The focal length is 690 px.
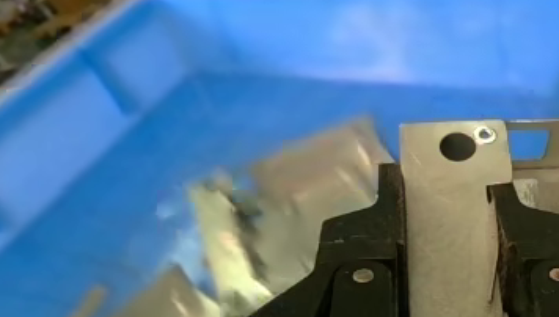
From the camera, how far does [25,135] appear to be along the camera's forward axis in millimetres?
443

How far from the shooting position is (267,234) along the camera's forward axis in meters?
0.331

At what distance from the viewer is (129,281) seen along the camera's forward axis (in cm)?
36.8

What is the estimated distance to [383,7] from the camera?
0.394 m

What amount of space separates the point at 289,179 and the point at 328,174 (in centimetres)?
2.0

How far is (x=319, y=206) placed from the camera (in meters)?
0.336

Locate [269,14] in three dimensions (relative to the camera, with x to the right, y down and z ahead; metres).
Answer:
(-0.005, -0.093, 0.452)

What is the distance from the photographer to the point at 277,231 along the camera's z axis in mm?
330

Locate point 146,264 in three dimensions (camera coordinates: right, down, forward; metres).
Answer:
(-0.067, 0.056, 0.373)

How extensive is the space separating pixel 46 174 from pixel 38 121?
0.033 m

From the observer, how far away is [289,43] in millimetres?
456

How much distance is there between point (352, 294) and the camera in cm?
11.6

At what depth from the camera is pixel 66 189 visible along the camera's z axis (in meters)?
0.461

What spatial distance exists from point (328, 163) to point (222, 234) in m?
0.068

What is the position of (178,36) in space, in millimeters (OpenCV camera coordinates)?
(-69, -87, 509)
